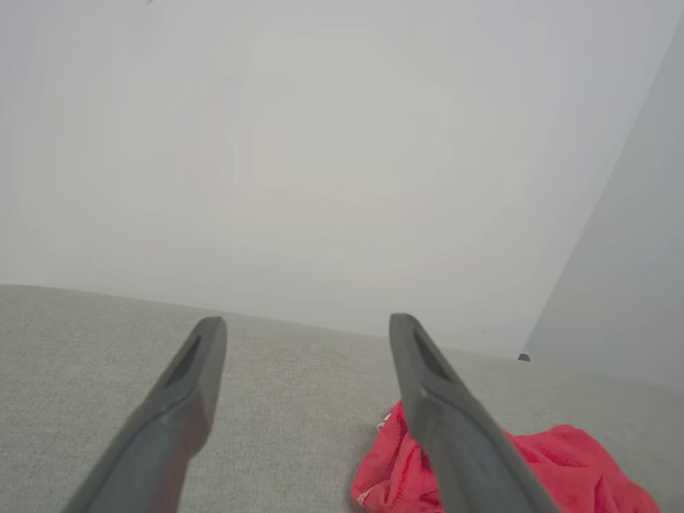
Which of these two is further from the camera: point (218, 332), point (277, 64)?
point (277, 64)
Find the distance between point (454, 505) and the camera. A rough figure will do.
70 mm
Check the photo: how much farther is point (496, 329) than point (447, 470)? A rough figure will do.
728 mm
From point (130, 484), how far is point (454, 505)? A rough figure will do.
52 mm
how far between point (277, 64) and point (496, 329)
A rough figure will do.
600 mm
what depth is point (130, 484) at
A rough figure will do.
59 mm
Depth estimate for point (251, 152), please. A rough figure will do.
580 mm
